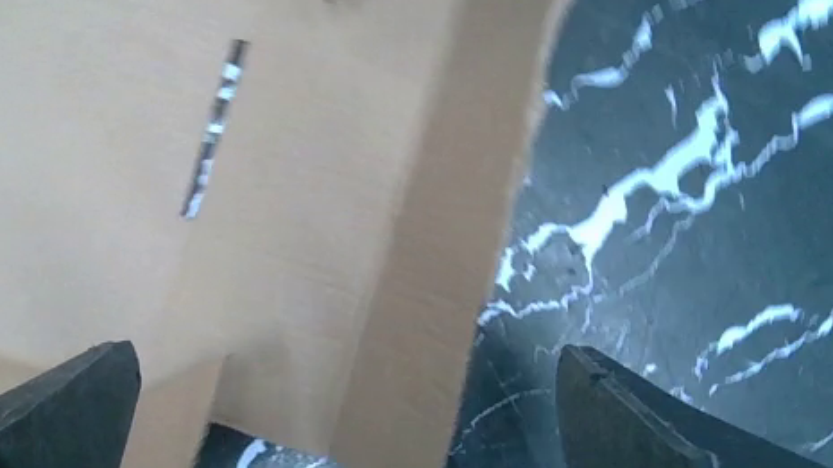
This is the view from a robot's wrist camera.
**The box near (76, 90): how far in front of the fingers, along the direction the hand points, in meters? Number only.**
0.129

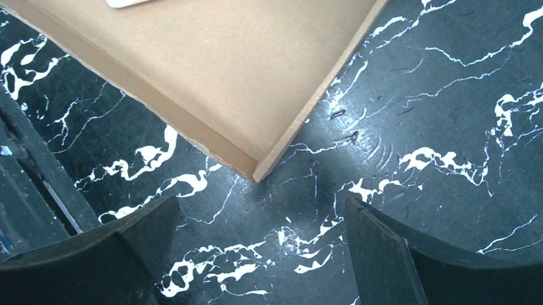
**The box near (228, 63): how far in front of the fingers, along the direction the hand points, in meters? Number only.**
0.139

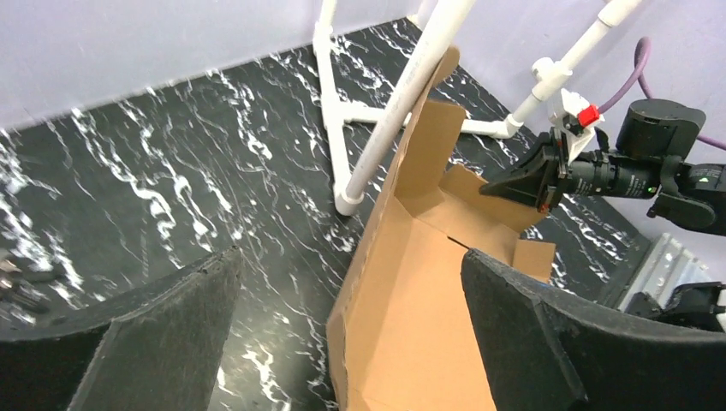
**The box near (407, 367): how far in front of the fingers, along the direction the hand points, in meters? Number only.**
0.061

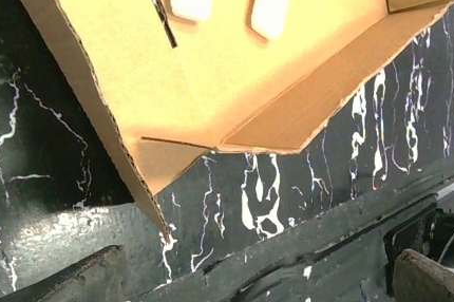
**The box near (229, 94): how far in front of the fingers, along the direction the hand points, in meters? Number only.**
0.146

